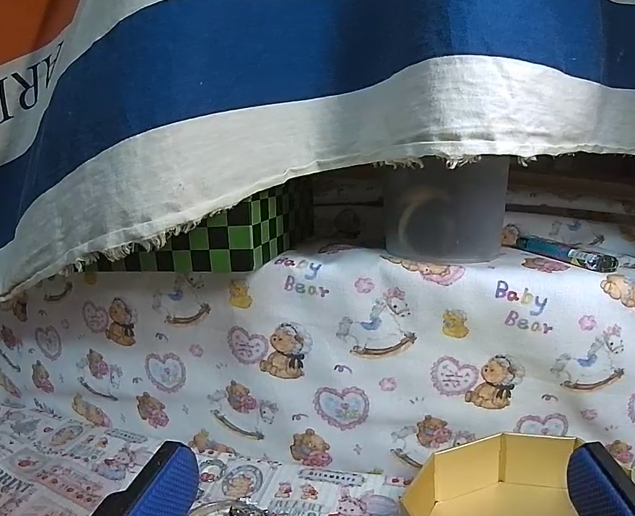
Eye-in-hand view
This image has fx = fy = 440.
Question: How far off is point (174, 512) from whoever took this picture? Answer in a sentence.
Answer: I'd estimate 88 mm.

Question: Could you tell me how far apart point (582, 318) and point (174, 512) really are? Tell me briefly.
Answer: approx 228 mm

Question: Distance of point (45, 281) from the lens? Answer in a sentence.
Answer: The depth is 327 mm.

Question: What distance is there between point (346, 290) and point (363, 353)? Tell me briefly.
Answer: 42 mm or so.

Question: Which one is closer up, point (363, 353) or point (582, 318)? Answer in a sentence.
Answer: Point (582, 318) is closer to the camera.

